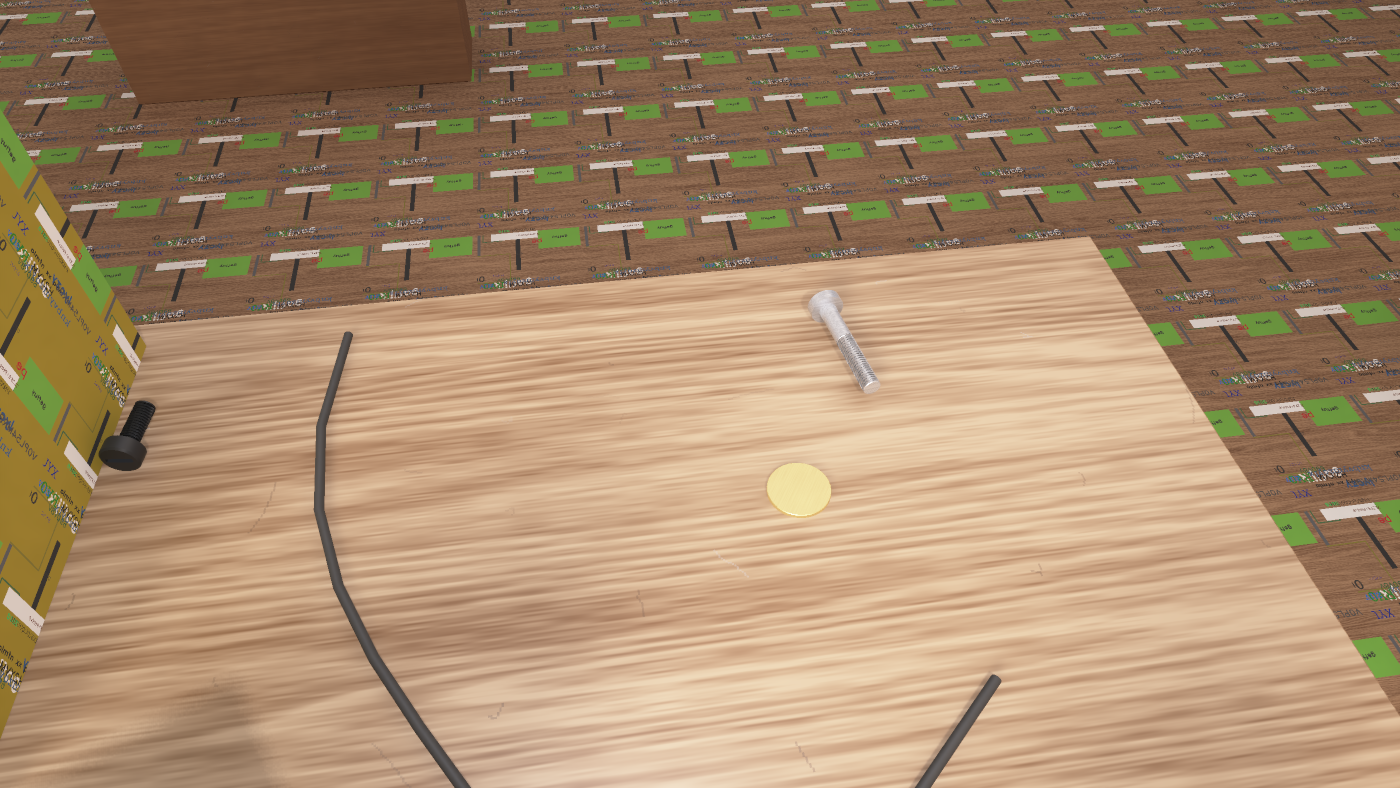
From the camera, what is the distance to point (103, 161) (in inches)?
70.00

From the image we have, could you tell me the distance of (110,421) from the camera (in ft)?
1.263

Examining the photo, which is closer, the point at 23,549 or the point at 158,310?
the point at 23,549

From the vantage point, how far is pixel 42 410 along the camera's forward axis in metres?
0.341

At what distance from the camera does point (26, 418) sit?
0.331 metres

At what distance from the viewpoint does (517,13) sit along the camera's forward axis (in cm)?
216.0

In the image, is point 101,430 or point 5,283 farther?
point 101,430

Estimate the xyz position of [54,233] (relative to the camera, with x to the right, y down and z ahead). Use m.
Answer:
(-0.241, -0.060, 0.357)

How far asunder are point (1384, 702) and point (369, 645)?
0.341 m

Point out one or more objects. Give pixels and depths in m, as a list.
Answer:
- coin (798,490): 0.370 m

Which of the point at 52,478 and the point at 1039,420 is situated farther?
the point at 1039,420

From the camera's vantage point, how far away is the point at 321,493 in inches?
14.38

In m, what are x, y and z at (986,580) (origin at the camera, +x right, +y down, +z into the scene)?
(0.104, 0.068, 0.347)

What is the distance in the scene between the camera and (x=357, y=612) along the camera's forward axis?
33.4 centimetres

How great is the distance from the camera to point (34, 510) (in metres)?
0.331

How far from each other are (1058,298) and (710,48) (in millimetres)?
1773

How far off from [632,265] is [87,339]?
1.248 meters

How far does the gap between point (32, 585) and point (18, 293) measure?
0.101 metres
